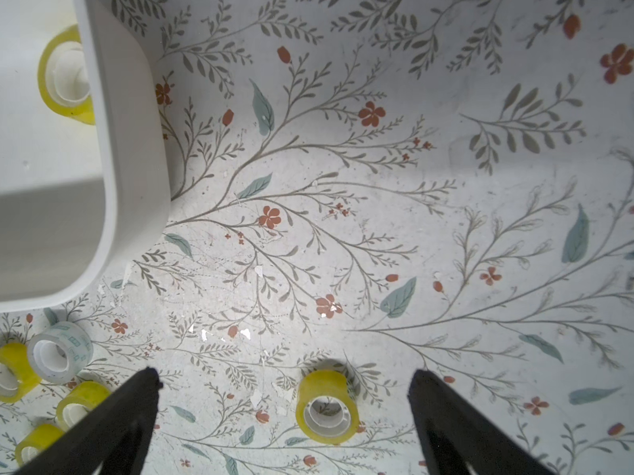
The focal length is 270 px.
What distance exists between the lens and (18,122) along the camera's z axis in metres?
0.171

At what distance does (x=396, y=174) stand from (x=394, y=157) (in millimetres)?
10

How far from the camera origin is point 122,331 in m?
0.217

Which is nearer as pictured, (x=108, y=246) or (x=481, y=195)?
(x=108, y=246)

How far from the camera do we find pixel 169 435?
0.243 metres

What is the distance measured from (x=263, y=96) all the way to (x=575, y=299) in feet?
0.792

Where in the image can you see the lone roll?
[327,405]

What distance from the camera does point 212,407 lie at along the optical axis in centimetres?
23.3

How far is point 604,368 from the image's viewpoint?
8.26 inches

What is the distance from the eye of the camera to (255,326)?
211mm

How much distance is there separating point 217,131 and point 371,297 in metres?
0.155

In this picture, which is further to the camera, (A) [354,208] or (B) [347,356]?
(B) [347,356]

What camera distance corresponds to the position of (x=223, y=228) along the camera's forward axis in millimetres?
192

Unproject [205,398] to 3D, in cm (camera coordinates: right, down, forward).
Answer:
(-10.0, 13.4, 23.1)

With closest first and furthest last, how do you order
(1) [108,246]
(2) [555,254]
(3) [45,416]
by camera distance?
(1) [108,246] < (2) [555,254] < (3) [45,416]

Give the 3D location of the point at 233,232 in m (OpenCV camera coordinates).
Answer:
(-0.063, -0.004, 0.192)

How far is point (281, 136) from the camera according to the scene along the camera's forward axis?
17.5 centimetres
